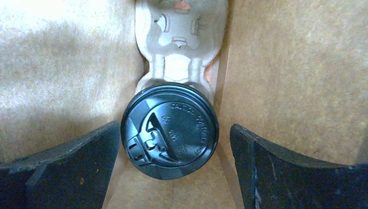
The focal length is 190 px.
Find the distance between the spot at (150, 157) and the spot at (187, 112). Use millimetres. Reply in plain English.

Best guess: 46 millimetres.

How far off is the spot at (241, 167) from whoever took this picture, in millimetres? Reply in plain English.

118 millimetres.

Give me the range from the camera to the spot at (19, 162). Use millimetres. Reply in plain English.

Depth: 69 millimetres.

